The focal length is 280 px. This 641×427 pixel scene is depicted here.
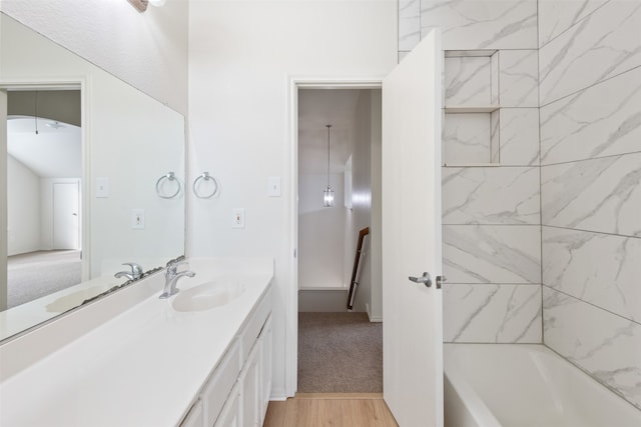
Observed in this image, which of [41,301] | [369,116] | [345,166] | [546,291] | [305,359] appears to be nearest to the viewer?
[41,301]

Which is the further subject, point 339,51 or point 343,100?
point 343,100

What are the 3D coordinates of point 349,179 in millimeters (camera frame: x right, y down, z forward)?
(611, -729, 5922)

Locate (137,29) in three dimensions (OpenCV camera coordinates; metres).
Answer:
(-0.87, -0.88, 1.32)

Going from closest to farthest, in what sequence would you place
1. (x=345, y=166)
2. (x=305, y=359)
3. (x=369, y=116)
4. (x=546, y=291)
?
(x=546, y=291), (x=305, y=359), (x=369, y=116), (x=345, y=166)

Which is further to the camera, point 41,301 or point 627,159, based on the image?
point 627,159

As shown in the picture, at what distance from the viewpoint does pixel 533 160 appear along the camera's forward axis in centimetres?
164

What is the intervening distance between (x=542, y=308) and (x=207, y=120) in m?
2.36

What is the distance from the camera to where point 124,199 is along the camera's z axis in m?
1.23

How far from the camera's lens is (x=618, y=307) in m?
1.22

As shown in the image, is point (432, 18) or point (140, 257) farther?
point (432, 18)

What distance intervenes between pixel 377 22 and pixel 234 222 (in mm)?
1557

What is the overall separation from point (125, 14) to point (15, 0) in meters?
0.53

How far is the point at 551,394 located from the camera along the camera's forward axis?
1.48 m

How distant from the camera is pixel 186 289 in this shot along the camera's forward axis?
1463 mm

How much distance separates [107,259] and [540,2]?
2.64 m

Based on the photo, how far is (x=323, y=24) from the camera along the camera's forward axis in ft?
5.75

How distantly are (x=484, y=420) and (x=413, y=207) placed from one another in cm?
92

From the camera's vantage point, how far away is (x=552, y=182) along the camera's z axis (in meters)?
1.56

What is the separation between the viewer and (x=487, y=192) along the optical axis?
166 centimetres

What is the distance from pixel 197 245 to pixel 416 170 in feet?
4.62

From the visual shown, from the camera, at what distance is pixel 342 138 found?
197 inches

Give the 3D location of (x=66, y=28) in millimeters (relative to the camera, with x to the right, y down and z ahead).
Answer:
(-875, -638, 953)
